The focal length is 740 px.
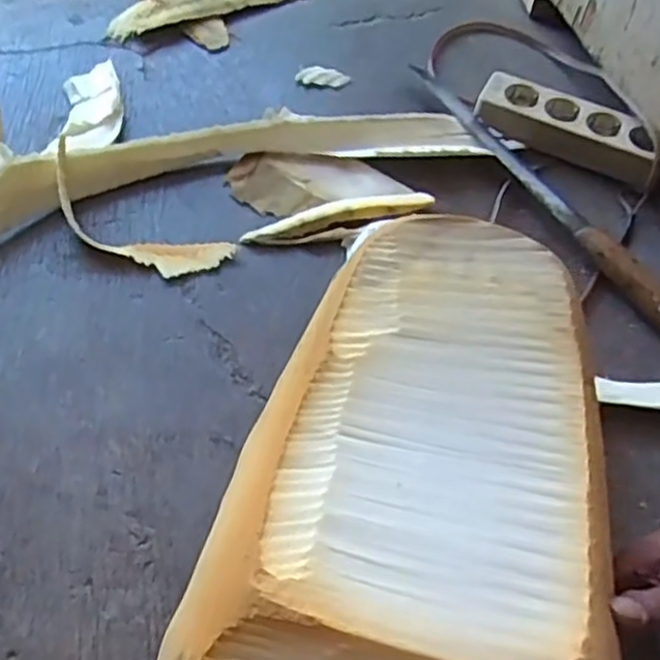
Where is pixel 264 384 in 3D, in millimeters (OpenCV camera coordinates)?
(-55, 45, 620)

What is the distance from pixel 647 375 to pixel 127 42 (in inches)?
25.12

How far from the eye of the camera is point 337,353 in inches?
19.33

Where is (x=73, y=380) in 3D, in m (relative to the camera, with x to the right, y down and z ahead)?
(-0.212, 0.041, 0.607)

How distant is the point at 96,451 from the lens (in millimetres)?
574

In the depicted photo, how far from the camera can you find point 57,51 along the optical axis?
80.9 centimetres

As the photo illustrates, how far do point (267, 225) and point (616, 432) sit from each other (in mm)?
353

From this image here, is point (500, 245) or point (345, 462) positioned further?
point (500, 245)

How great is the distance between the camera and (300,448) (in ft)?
1.503

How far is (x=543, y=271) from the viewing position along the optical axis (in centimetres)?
52.5

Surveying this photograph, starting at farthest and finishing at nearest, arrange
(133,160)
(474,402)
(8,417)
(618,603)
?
(133,160) → (8,417) → (474,402) → (618,603)

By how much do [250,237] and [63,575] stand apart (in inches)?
13.01

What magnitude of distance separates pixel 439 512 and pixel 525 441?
0.076 m

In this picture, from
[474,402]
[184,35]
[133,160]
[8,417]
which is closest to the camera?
[474,402]

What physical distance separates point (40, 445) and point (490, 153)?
511 mm

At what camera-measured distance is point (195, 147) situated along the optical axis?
0.727m

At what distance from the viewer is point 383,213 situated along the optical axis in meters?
0.718

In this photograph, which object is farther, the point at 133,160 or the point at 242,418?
the point at 133,160

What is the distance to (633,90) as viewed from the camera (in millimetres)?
767

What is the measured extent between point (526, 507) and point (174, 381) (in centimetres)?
29.9

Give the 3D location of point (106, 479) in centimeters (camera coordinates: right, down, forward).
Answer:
(-17.1, 11.4, 56.3)

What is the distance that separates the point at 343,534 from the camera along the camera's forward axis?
1.411ft

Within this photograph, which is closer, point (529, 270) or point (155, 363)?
point (529, 270)
